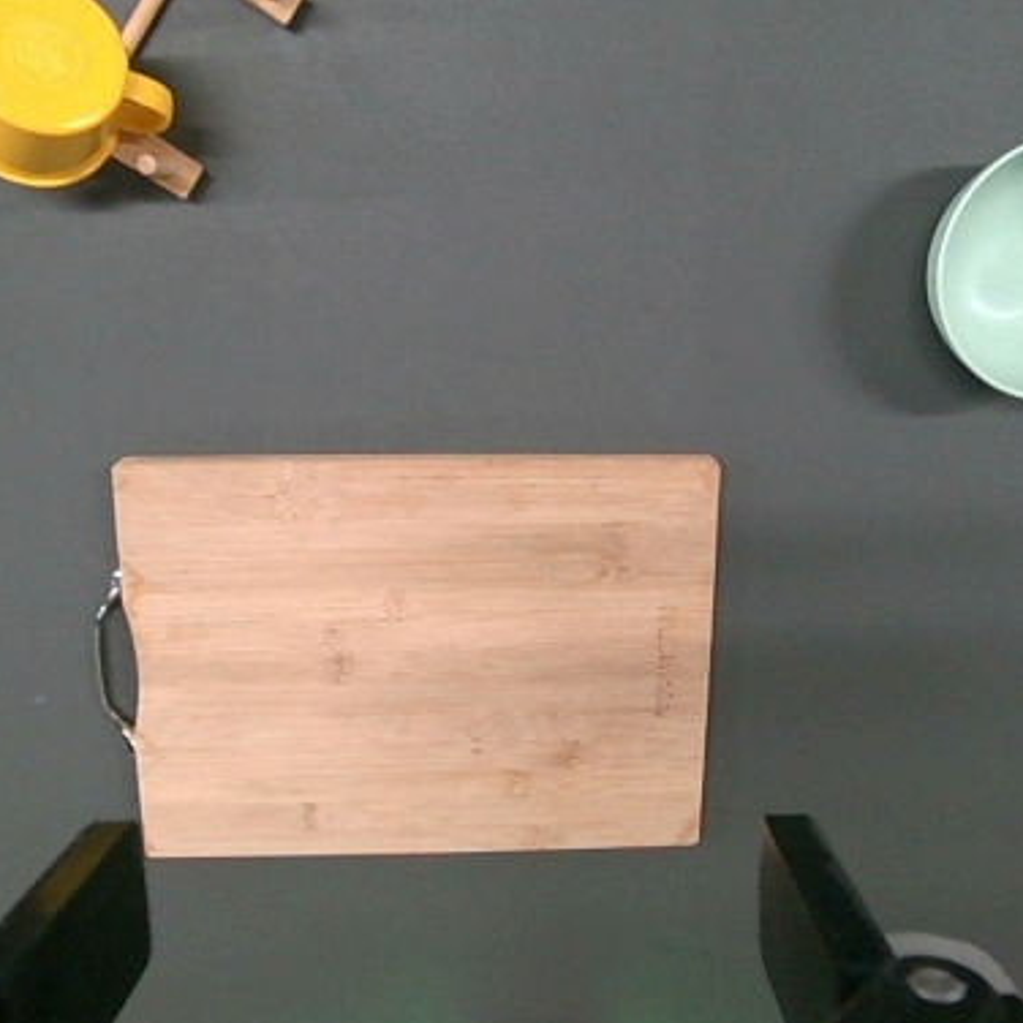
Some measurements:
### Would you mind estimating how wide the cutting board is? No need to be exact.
329 mm

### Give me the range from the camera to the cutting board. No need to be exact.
603 mm

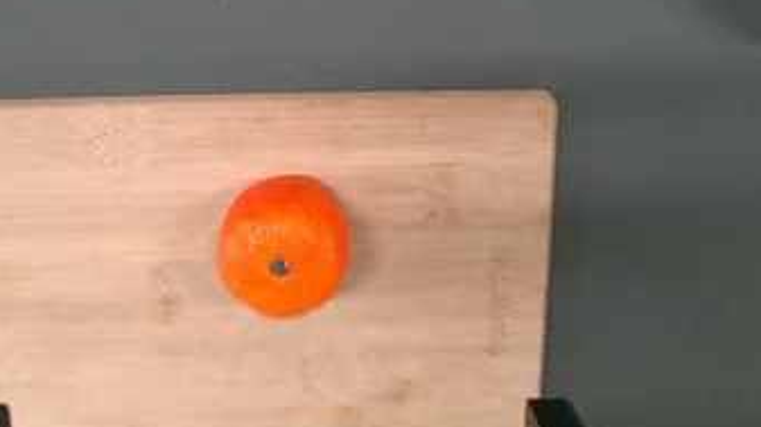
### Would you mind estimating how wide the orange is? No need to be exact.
66 mm

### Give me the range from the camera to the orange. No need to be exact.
422 mm

